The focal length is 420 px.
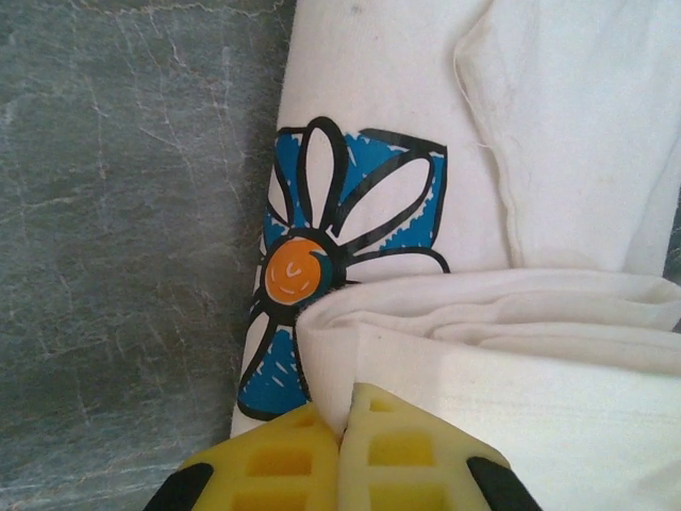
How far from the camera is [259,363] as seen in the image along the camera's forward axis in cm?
10.0

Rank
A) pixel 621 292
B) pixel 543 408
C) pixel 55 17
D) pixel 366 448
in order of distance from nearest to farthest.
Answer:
1. pixel 366 448
2. pixel 55 17
3. pixel 543 408
4. pixel 621 292

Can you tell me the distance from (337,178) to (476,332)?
5.3 centimetres

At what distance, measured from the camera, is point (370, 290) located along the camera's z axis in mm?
95

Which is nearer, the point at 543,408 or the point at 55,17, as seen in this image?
the point at 55,17

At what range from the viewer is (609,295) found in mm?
140

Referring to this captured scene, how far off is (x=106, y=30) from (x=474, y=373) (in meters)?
0.115

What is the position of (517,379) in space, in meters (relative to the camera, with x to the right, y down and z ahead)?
(0.046, 0.031, 0.104)

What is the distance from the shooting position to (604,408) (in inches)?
4.63

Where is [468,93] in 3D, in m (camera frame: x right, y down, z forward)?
(0.032, -0.040, 0.101)

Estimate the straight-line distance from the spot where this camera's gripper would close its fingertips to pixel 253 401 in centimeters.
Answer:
2.2

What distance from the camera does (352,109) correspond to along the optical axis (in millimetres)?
90

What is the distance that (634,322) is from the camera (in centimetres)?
14.2

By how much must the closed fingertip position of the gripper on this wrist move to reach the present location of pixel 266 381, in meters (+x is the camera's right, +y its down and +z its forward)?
(-0.018, -0.005, 0.006)

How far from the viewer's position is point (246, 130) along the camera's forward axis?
0.357 feet

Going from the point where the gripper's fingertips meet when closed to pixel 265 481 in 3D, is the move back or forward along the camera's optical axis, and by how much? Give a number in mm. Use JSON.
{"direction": "back", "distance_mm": 35}

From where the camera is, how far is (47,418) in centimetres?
9.7

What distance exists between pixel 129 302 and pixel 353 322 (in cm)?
5.6

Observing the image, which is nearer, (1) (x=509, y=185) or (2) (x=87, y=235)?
(2) (x=87, y=235)

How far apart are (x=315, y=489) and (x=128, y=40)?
0.100m

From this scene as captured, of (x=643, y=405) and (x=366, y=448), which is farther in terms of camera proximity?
(x=643, y=405)

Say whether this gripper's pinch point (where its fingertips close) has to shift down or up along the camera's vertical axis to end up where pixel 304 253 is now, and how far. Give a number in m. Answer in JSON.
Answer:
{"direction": "up", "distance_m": 0.035}

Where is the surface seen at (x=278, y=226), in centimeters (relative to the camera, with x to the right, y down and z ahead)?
(-1.3, -0.7, 9.6)

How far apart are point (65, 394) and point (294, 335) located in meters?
0.056

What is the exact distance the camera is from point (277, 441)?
0.071m

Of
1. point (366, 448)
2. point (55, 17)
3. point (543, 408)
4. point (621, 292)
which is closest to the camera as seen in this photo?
point (366, 448)
